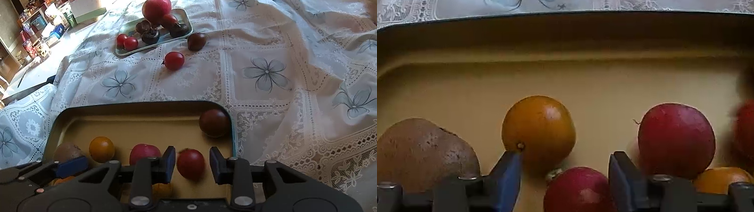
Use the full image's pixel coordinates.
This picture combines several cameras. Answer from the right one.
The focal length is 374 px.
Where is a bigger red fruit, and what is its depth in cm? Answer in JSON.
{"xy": [676, 140], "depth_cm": 17.2}
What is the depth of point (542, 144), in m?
0.177
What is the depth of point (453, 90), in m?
0.223
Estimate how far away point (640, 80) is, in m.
0.225
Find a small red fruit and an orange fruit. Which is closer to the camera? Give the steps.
Small red fruit: pixel (579, 204), depth ≈ 15.5 cm
Orange fruit: pixel (539, 132), depth ≈ 17.7 cm
Depths: 15.5 < 17.7
Answer: small red fruit
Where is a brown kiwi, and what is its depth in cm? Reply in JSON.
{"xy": [419, 155], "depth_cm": 15.9}
